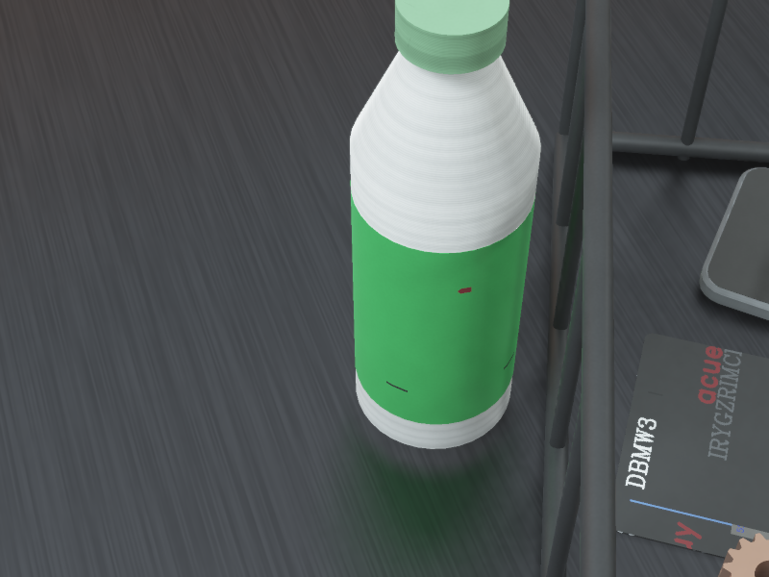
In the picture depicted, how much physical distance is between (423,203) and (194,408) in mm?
145

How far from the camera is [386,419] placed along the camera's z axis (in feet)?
1.51

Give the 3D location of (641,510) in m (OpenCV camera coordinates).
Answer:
(0.086, 0.074, 0.447)

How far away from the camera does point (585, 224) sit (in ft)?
1.20

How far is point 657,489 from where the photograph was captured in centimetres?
45.2

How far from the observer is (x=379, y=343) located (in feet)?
1.41

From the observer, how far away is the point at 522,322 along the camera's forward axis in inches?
19.67

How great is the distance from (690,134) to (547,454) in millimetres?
165

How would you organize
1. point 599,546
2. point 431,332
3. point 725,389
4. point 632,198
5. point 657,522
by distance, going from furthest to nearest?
point 632,198
point 725,389
point 657,522
point 431,332
point 599,546

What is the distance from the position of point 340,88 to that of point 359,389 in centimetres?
16.8

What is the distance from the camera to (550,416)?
46.2cm

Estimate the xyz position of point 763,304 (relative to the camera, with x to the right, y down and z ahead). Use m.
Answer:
(0.140, 0.006, 0.495)

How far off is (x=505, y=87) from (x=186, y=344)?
0.18 meters

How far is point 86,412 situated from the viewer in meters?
0.47

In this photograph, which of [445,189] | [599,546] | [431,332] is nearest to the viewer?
[599,546]

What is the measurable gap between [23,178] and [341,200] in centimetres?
13.1

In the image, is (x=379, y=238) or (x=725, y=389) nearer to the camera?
(x=379, y=238)

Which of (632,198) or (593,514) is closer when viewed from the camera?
(593,514)

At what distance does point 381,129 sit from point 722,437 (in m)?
0.18

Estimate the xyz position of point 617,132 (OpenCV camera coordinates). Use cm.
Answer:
(9.6, -6.5, 55.3)

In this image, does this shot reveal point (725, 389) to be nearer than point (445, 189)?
No

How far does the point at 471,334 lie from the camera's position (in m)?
0.42

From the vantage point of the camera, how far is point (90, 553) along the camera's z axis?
437mm
